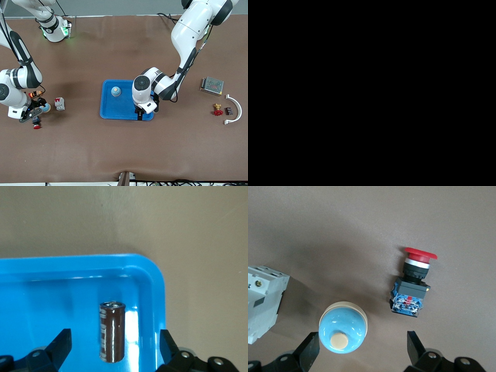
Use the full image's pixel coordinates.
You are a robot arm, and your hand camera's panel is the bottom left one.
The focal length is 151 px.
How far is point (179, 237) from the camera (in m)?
0.184
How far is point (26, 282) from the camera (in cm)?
17.2
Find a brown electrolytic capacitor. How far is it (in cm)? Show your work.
Pixel: (112, 331)
Edges: (100, 332), (124, 332)
Apparent size = 124 - 100 = 24 px
Physical size: about 2.7 cm
Depth = focal length * physical size / apparent size = 151 * 2.7 / 24 = 17.0 cm
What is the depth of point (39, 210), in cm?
16.9
